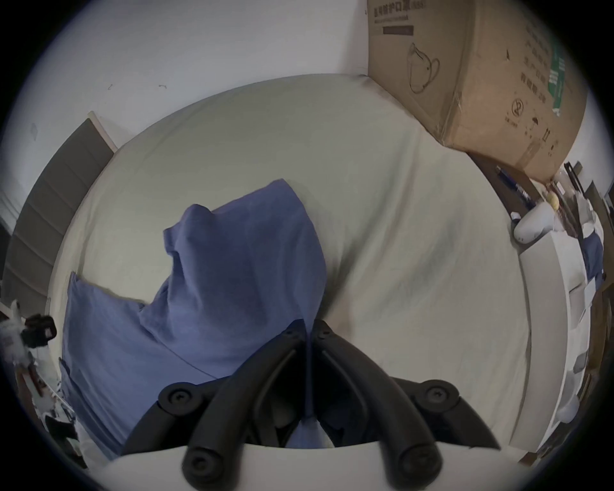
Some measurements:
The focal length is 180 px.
Pick the nearer of the spot at pixel (355, 88) and the spot at pixel (284, 300).

spot at pixel (284, 300)

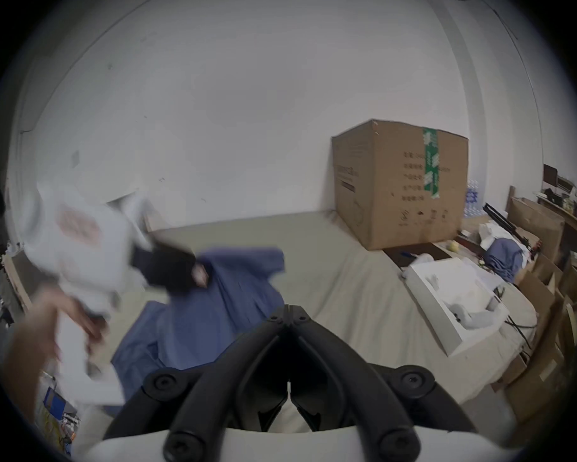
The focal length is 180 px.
Pick the nearer of the spot at pixel (412, 324) and the spot at pixel (158, 146).

spot at pixel (412, 324)

